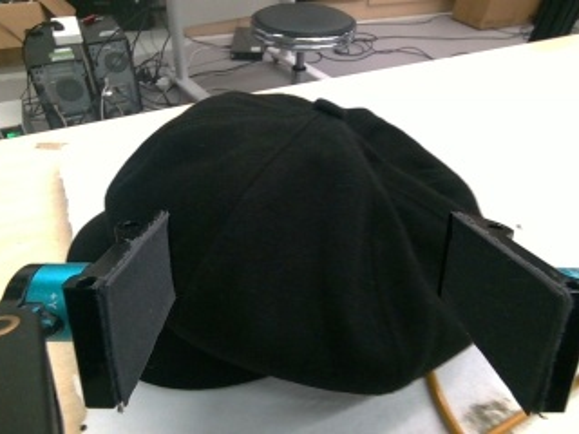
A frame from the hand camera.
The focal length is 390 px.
**Question:** Depth reading at the cap at pixel x=294, y=217? A rough figure will do.
**Answer:** About 0.17 m.

**Question:** Quick one: depth of the point at x=531, y=326? A rough figure will do.
**Answer:** It's 0.07 m away.

**Question:** Is the point at x=357, y=324 set back farther from the camera than the point at x=114, y=304? (yes/no)
**Answer:** Yes

**Question:** how far away is the point at x=109, y=55 from the camera in this shot
A rough figure will do.
**Answer:** That's 1.39 m.

**Question:** Is the point at x=205, y=317 nearer the camera than the point at x=431, y=373, or is it the reverse?
**Answer:** It's the point at x=205, y=317.

